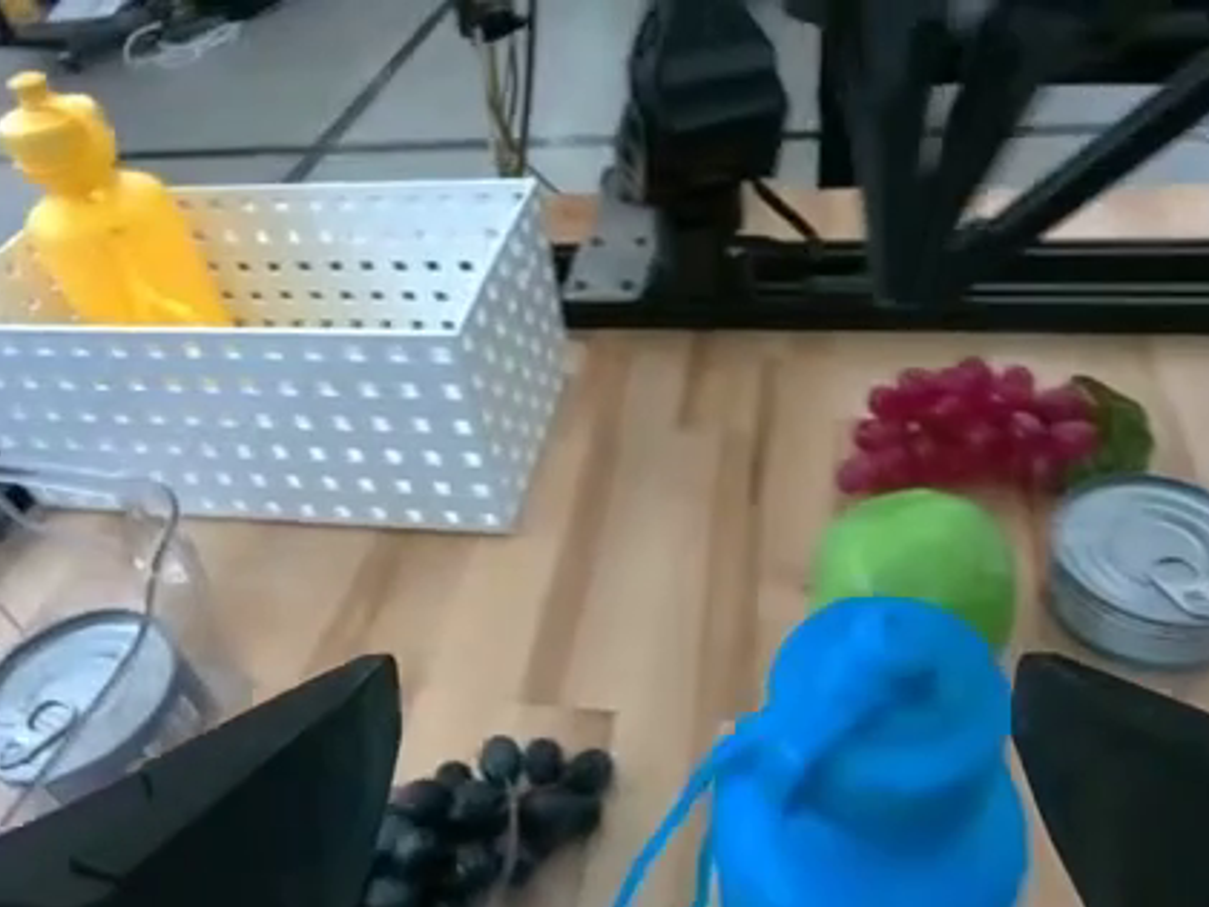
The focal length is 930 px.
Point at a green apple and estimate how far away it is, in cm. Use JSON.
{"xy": [917, 546], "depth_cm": 34.4}
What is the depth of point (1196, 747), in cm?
7.9
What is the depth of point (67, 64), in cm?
403.2
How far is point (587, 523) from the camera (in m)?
0.475
